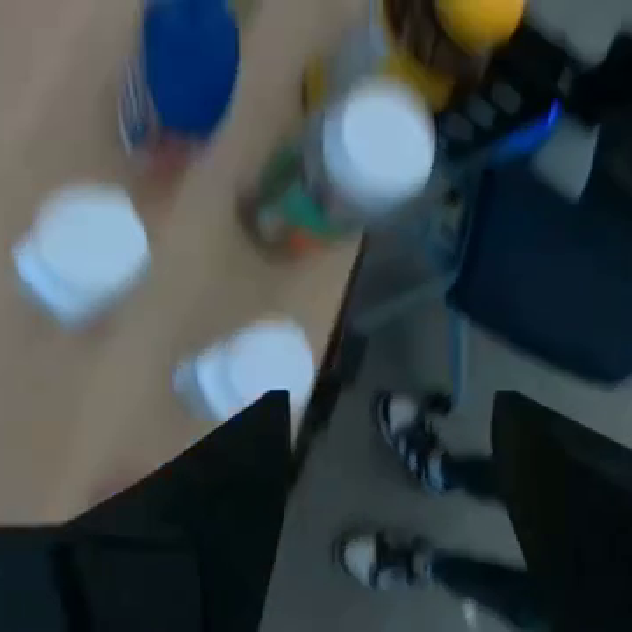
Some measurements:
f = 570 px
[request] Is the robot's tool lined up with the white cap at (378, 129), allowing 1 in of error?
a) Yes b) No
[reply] b) No
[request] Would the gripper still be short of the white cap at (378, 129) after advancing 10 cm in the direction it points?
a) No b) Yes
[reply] b) Yes
